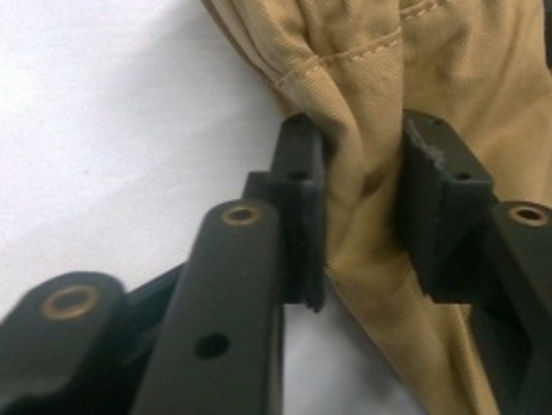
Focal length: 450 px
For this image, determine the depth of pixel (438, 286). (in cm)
7.7 cm.

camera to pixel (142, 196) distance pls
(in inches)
4.0 in.

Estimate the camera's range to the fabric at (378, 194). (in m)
0.091 m.

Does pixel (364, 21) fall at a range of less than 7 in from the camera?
Yes.

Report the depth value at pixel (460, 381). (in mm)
91 mm.

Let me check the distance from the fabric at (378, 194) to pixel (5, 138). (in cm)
7.9 cm.

